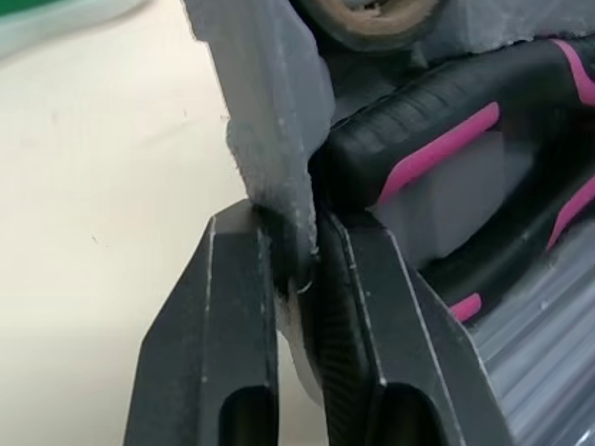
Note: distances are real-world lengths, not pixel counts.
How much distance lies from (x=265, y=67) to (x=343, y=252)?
25 mm

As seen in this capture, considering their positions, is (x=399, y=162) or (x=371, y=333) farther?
(x=399, y=162)

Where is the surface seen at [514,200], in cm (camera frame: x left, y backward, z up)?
(-4.8, -12.5, 0.5)

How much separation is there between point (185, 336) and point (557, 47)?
3.82 inches

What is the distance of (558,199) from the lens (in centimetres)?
12.2

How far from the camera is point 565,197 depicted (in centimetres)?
12.3

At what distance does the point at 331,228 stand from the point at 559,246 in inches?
3.33

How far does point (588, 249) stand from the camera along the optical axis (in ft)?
0.466

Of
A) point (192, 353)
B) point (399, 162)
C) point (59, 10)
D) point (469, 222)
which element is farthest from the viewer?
point (59, 10)

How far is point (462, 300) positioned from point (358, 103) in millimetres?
43

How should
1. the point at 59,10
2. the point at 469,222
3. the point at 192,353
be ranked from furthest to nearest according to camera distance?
the point at 59,10 > the point at 469,222 > the point at 192,353

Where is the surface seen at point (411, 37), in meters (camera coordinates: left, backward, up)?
(-0.018, -0.093, 0.030)

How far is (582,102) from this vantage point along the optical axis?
12.2 centimetres

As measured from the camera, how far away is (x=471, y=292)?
0.356ft

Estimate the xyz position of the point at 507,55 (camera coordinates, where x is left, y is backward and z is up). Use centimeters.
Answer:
(-4.0, -10.9, 3.2)

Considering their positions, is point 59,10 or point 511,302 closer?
point 511,302

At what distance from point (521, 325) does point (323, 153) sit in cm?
7.3

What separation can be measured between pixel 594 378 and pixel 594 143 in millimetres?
54

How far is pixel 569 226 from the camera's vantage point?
0.434ft

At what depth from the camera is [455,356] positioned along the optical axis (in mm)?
62

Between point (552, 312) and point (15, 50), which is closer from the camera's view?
point (552, 312)

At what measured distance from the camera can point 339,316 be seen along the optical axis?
68 millimetres

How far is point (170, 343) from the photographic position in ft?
0.203
